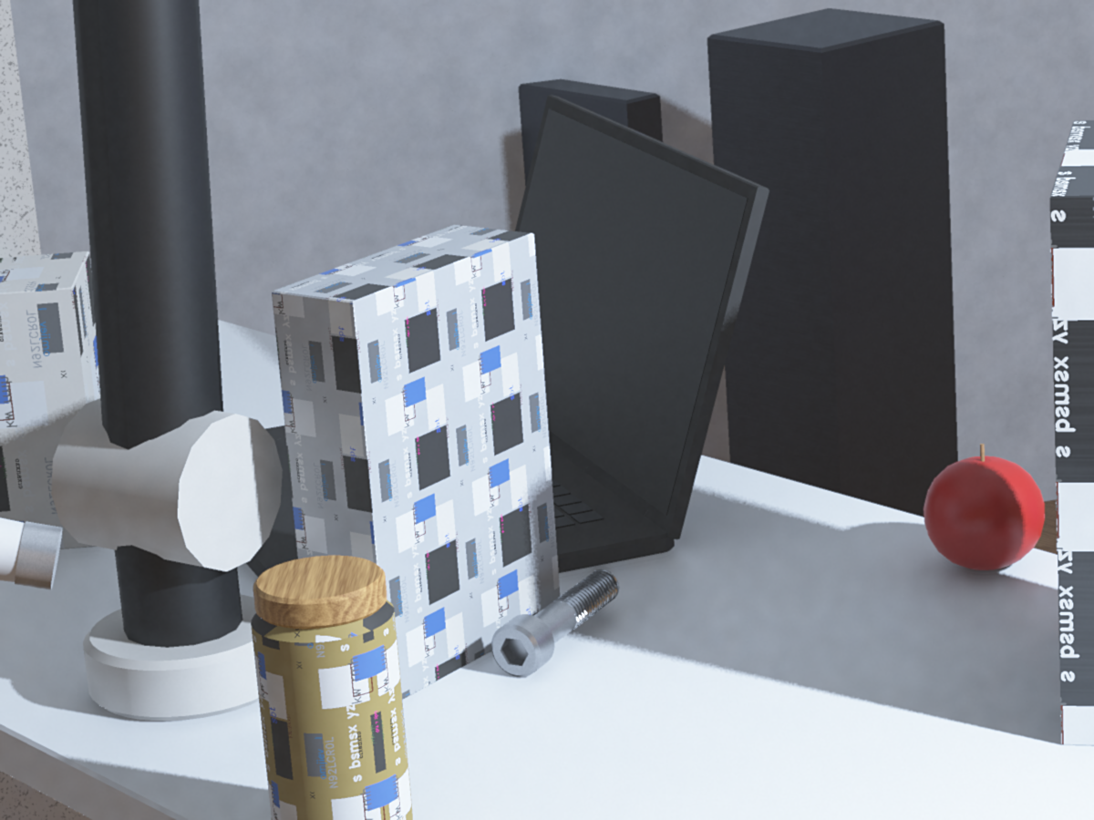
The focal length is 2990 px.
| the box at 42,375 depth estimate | 6.1ft |
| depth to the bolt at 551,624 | 5.4ft |
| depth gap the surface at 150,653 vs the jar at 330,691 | 0.7ft |
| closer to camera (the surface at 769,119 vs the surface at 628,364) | the surface at 628,364 |
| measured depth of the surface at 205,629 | 5.3ft |
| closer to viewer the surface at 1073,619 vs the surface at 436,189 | the surface at 1073,619 |
